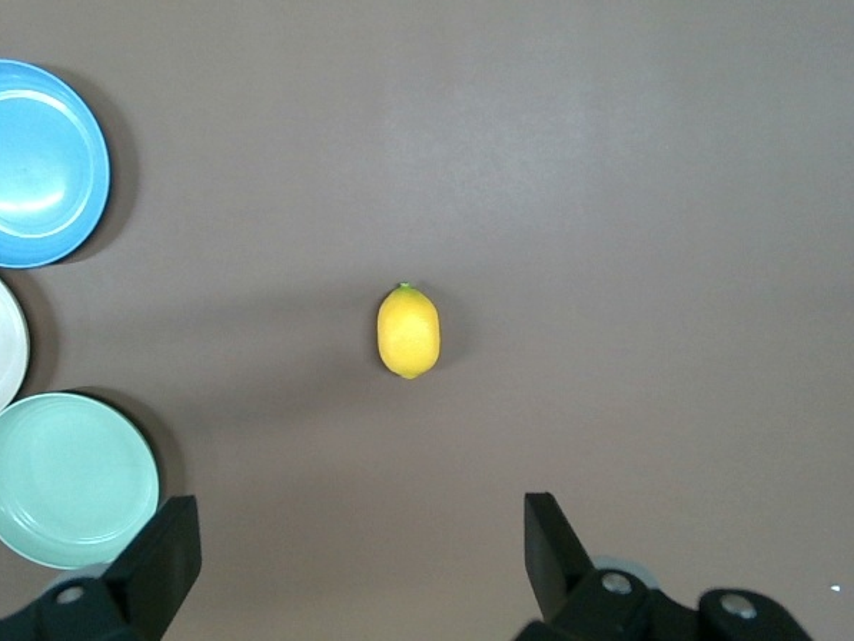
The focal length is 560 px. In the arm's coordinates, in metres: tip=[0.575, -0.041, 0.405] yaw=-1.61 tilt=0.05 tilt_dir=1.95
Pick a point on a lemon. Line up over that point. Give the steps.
Lemon: pixel (406, 318)
Where the gripper would land: (402, 312)
Gap right in the image: about 0.004 m
Gap up in the image: about -0.005 m
Image right, in the arm's axes = (cos(yaw), sin(yaw)) = (cos(-1.61), sin(-1.61)) = (-0.039, -0.999)
Image up, in the arm's axes = (-sin(yaw), cos(yaw)) = (0.999, -0.039)
Move = gap right * image right + gap up * image up = 0.004 * (-0.039, -0.999) + (-0.005) * (0.999, -0.039) = (-0.005, -0.004) m
New position = tip + move = (0.575, -0.041) + (-0.005, -0.004) = (0.570, -0.045) m
Distance to move = sqrt((-0.005)^2 + (-0.004)^2) = 0.006 m
Lined up before the move (within 0.02 m)? 0.006 < 0.02, so yes
